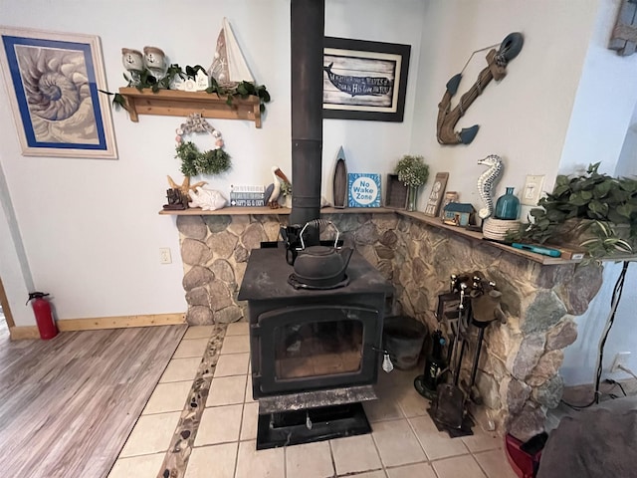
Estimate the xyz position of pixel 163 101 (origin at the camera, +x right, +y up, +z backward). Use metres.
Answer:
(-1.01, 0.90, -1.74)

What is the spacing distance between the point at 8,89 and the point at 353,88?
2.14m

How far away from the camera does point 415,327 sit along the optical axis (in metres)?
1.80

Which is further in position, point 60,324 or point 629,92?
point 60,324

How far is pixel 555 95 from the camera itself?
103 centimetres

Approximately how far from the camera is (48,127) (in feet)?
5.48

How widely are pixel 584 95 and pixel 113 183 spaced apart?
8.30 feet

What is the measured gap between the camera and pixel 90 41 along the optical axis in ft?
5.24

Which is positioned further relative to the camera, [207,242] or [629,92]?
[207,242]

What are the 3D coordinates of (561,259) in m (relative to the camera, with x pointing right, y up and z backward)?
(0.87, -0.07, -0.95)

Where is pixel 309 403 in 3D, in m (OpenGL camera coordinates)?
(-0.04, -0.73, -1.17)

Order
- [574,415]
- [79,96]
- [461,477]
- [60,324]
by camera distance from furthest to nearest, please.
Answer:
[60,324] > [79,96] > [461,477] > [574,415]

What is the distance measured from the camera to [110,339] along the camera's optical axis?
1.92 meters

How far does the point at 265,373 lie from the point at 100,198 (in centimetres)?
168

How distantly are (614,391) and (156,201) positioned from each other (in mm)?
3001

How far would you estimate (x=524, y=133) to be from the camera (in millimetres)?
1163

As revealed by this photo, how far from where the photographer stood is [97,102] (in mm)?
1683

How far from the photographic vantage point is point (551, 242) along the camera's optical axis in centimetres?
106

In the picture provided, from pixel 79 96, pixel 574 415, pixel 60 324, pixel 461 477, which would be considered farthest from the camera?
pixel 60 324

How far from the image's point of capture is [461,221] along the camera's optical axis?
1.43 metres

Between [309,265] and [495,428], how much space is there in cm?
122

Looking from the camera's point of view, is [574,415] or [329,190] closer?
[574,415]

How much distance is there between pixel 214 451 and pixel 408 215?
1.70 meters
